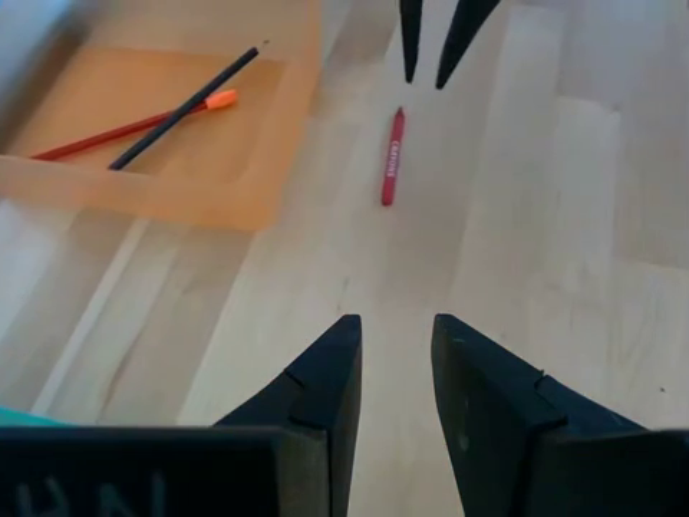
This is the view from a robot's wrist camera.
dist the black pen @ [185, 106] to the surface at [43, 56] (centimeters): 15.6
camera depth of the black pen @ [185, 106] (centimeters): 38.0
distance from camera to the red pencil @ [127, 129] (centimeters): 38.0
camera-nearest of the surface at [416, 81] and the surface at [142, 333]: surface at [142, 333]
